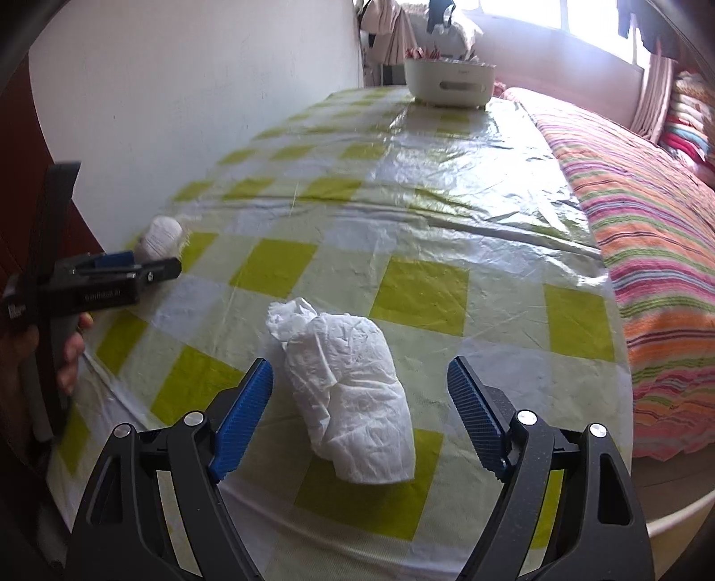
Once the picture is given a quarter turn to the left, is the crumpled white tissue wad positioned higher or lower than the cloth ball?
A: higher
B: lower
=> A
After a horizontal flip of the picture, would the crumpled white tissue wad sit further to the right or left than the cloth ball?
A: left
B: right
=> A
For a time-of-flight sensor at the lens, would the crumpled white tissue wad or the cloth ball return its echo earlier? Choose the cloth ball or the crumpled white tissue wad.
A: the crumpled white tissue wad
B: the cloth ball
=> A
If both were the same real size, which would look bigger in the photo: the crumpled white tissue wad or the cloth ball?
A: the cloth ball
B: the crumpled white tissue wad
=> B
